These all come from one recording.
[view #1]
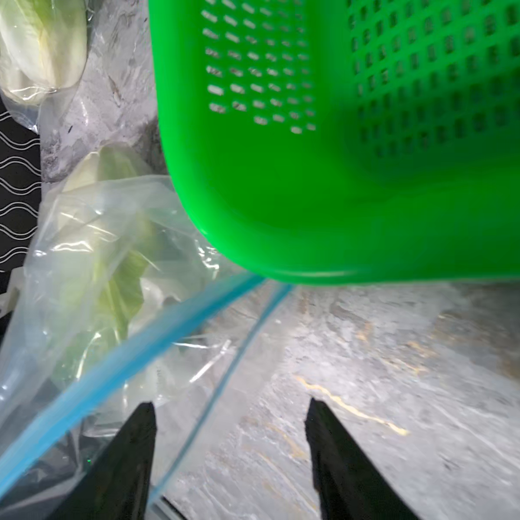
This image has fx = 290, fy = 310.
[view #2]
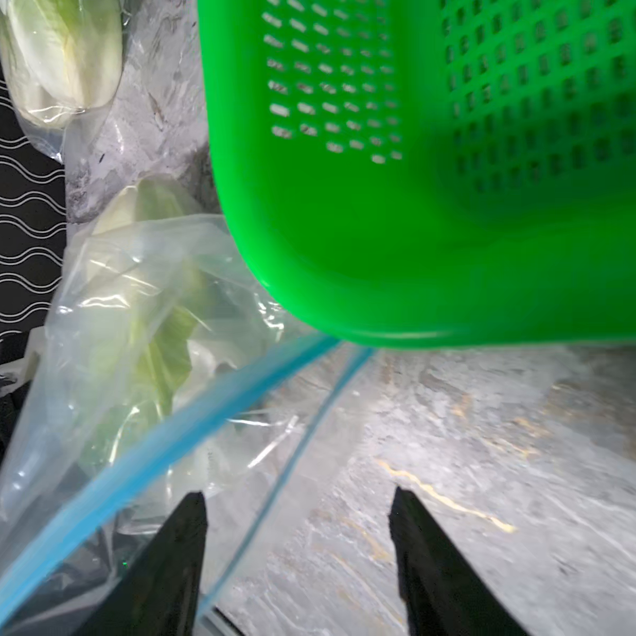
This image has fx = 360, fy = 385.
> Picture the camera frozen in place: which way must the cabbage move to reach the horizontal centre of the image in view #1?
Right.
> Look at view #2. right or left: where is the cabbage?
Left.
